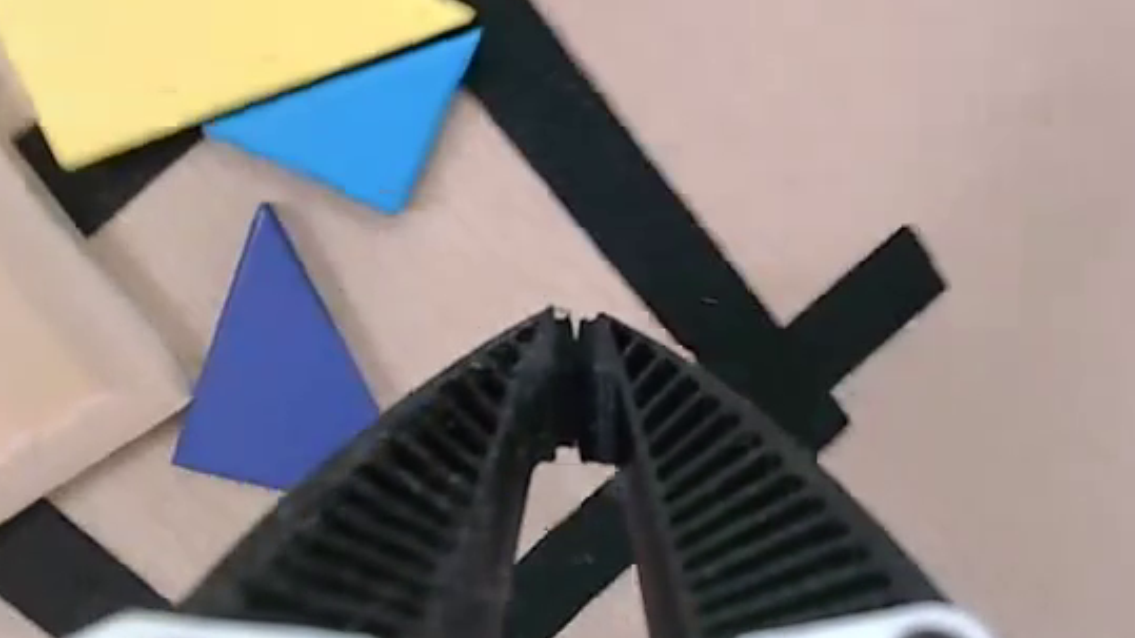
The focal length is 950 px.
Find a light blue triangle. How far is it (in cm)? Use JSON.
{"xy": [356, 131], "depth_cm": 16.2}
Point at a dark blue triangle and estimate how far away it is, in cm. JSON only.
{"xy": [281, 390], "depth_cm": 16.7}
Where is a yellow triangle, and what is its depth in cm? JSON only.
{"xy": [154, 1], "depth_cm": 15.1}
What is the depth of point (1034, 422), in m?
0.212
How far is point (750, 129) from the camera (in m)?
0.183
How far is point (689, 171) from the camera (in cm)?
18.2
